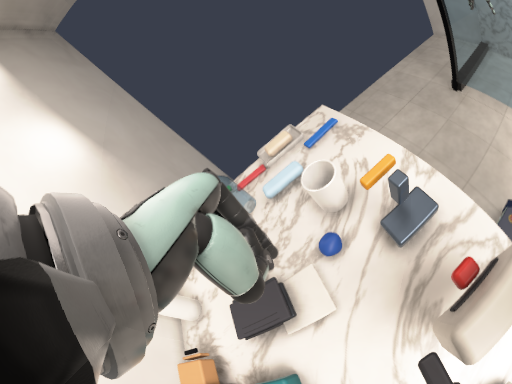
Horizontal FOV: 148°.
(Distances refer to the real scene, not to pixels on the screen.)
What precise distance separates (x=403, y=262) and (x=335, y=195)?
18.1 centimetres

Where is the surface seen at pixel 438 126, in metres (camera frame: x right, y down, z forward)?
(1.485, -0.533, 1.058)

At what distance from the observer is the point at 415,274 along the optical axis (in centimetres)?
23.1

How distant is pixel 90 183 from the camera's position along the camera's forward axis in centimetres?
53.7

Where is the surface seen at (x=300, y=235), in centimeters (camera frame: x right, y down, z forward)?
(9.9, 9.7, 42.7)

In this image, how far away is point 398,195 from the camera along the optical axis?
0.23 metres

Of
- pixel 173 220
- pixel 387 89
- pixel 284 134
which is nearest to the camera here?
pixel 173 220

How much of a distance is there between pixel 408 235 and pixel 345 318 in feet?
0.57

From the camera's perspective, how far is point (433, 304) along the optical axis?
0.600ft

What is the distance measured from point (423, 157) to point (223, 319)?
157.6 centimetres

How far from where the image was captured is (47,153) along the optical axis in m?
0.40

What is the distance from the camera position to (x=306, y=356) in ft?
0.86

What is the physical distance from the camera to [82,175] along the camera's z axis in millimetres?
519

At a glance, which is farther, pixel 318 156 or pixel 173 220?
pixel 318 156

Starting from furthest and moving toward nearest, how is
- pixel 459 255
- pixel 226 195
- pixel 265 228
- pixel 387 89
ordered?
1. pixel 387 89
2. pixel 265 228
3. pixel 459 255
4. pixel 226 195

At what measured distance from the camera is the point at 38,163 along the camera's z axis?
13.85 inches

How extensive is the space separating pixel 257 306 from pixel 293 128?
21.95 inches

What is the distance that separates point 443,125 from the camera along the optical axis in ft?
3.37

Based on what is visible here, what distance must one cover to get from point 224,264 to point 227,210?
0.06 meters

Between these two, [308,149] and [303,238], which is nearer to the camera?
[303,238]

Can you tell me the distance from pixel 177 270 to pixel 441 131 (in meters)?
1.85

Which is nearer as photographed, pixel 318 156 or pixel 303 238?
pixel 303 238

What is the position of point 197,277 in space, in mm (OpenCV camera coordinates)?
(-184, 269, 565)
